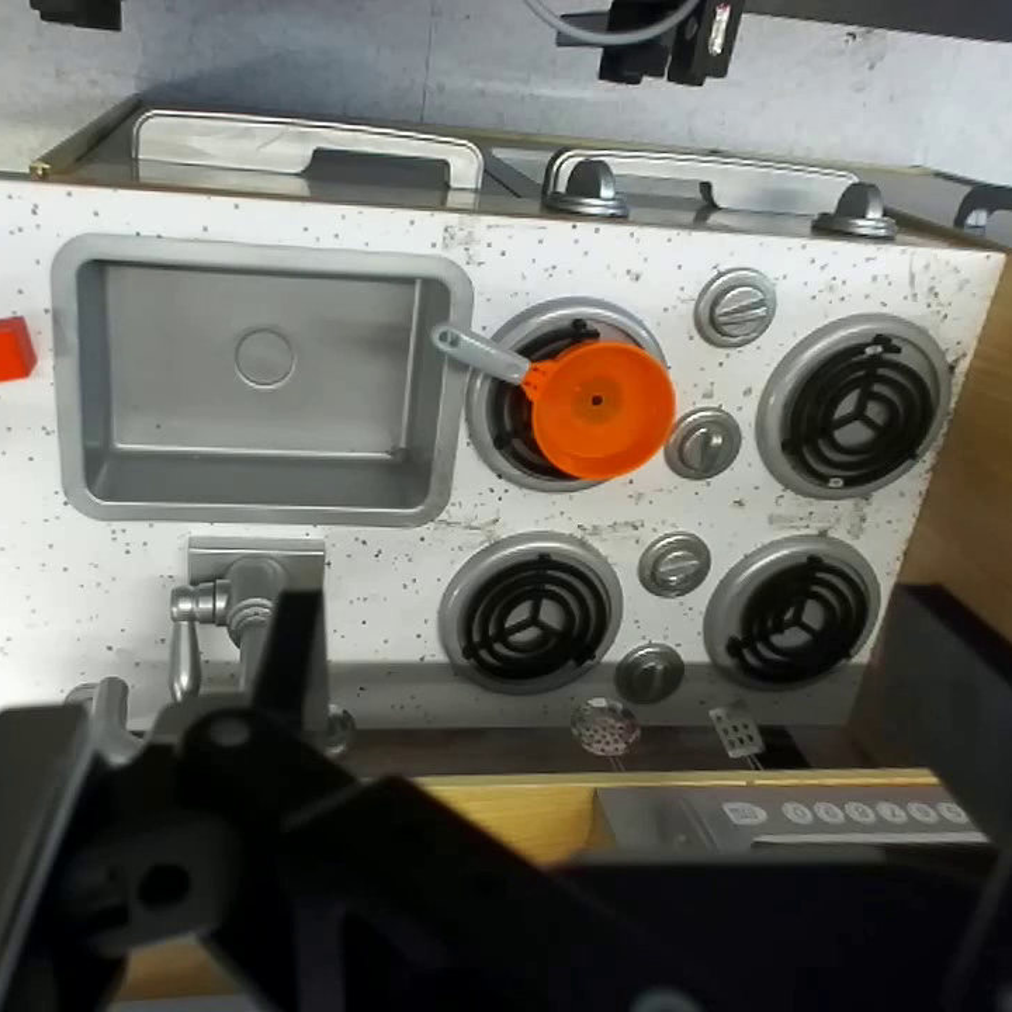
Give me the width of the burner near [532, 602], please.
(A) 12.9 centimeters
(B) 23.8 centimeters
A
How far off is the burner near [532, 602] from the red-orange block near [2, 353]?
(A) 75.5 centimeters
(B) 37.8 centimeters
B
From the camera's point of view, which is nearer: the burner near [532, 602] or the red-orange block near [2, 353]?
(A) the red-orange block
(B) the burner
A
